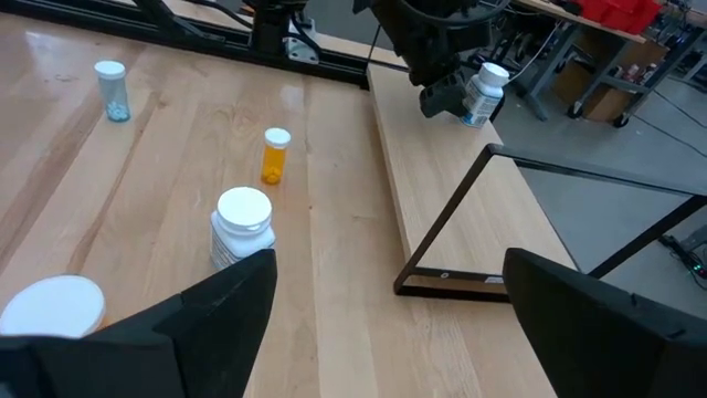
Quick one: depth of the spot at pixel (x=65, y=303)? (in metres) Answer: Its depth is about 0.199 metres.
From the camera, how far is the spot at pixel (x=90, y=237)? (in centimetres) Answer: Close to 29.9 centimetres.
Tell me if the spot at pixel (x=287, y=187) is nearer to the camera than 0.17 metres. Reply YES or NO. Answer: NO
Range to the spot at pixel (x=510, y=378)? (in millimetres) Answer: The spot at pixel (x=510, y=378) sits about 319 millimetres away.
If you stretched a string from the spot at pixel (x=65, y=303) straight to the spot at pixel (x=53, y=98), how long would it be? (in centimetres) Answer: Looks like 31.4 centimetres.
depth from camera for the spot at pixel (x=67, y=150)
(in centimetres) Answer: That's 35.3 centimetres.
